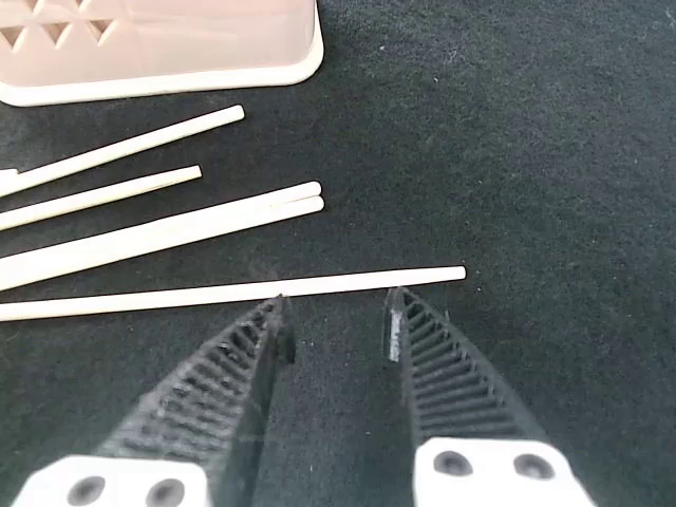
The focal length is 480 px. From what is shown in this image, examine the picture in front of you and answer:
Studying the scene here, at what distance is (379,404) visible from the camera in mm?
167

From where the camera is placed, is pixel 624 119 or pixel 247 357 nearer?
pixel 247 357

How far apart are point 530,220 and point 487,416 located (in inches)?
4.77

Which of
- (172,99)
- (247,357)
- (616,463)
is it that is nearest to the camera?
(247,357)

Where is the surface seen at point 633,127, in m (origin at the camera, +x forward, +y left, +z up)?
(0.210, -0.131, 0.052)

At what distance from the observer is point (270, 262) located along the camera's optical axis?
184mm

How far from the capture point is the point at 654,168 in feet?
0.665

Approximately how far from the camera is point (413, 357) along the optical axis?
0.359ft

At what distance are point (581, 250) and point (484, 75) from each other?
0.089m

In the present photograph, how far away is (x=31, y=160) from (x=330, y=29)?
142 mm

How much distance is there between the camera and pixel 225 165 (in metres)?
0.199

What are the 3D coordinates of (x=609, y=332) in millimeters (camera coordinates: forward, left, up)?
(177, -102, -32)

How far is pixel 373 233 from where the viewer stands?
189mm

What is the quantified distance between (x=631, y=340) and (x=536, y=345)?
0.117ft

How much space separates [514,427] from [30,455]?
15.3 cm

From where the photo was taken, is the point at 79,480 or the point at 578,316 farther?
the point at 578,316

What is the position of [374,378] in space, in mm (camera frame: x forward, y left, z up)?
(169, -15, -47)

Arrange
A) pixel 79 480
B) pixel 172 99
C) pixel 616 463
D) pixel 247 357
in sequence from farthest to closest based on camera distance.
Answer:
pixel 172 99 > pixel 616 463 > pixel 247 357 > pixel 79 480

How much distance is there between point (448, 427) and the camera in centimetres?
8.9

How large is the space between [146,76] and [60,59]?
0.032 meters

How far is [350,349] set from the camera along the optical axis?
0.565 feet

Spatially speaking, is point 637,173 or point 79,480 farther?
point 637,173

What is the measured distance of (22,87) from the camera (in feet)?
0.663
